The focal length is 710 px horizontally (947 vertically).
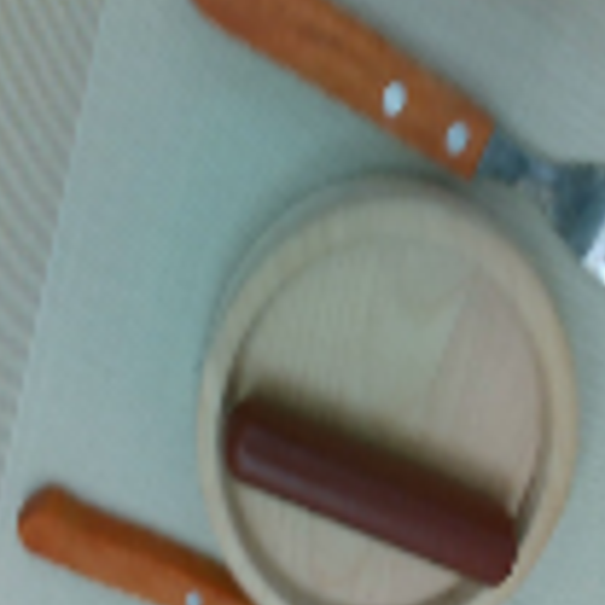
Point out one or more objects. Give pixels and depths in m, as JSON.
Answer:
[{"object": "wooden-handled fork", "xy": [334, 49], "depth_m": 0.221}, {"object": "round wooden plate", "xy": [392, 276], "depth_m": 0.243}, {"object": "brown sausage stick", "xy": [369, 485], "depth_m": 0.255}]

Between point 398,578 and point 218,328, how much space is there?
110 mm

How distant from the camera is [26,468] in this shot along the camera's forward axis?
0.291m

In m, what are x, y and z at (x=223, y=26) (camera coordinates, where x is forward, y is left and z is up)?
(0.220, 0.024, 0.064)

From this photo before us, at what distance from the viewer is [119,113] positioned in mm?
239

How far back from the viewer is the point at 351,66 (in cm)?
22.3

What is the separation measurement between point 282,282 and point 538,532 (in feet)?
0.393

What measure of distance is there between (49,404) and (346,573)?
0.419 feet

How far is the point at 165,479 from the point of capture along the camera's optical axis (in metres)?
0.288

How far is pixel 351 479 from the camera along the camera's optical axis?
0.832ft

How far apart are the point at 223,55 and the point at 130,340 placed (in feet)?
0.291

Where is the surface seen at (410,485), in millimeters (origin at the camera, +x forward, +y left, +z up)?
(262, -39, -50)

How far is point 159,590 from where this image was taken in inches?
11.42

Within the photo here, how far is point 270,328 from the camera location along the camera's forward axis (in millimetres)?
252

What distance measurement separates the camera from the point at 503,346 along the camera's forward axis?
0.250 meters
